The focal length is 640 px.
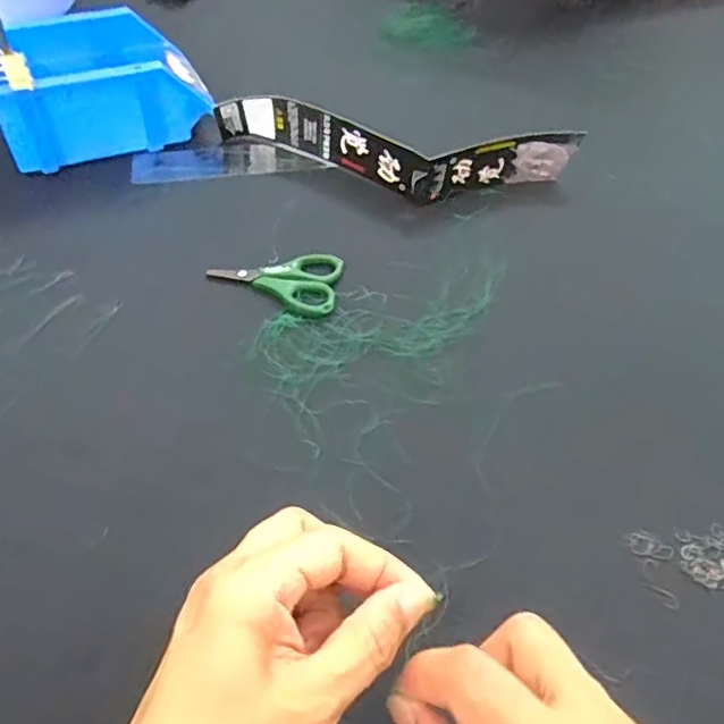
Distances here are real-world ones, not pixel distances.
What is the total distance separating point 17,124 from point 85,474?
304mm

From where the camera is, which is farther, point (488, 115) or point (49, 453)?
point (488, 115)

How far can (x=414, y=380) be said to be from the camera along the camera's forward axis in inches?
16.41

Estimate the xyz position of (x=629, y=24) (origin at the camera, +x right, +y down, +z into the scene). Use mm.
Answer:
(309, -391, 740)

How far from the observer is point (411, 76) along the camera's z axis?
87.2 cm

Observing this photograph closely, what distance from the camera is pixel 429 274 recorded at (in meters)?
0.492

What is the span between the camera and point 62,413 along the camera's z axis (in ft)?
1.280

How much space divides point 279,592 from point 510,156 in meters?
0.453

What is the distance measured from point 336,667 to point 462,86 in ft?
2.669

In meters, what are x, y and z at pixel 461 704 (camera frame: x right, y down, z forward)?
(0.032, 0.111, 0.207)

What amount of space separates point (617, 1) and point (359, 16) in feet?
1.072

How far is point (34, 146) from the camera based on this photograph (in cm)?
51.8

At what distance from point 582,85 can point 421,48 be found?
0.219m

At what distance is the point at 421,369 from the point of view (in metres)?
0.423

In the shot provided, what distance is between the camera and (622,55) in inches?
29.62

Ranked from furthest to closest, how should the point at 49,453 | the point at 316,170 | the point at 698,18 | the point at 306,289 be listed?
the point at 698,18, the point at 316,170, the point at 306,289, the point at 49,453

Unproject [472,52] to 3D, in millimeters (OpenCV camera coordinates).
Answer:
(146, -407, 841)

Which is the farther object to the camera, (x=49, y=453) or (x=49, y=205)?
(x=49, y=205)

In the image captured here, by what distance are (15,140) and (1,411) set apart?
243 mm

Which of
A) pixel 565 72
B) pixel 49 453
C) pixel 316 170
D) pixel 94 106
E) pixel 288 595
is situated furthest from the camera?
pixel 565 72

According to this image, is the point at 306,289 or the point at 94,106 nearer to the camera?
the point at 306,289

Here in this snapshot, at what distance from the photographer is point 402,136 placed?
2.955ft

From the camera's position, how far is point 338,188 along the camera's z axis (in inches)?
22.13
